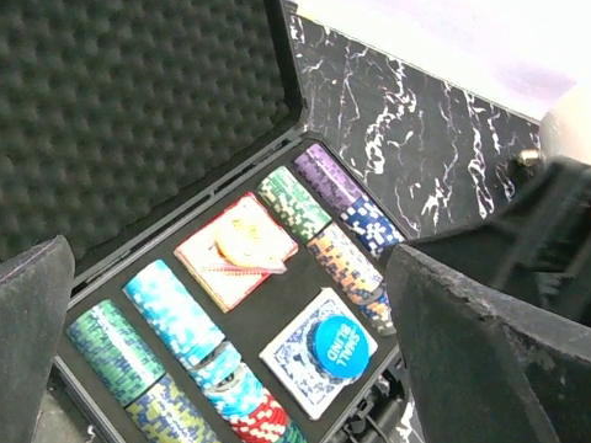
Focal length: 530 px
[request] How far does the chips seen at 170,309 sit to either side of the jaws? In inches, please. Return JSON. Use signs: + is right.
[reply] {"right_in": -1.8}
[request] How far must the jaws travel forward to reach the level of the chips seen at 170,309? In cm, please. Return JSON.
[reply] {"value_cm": 10.2}
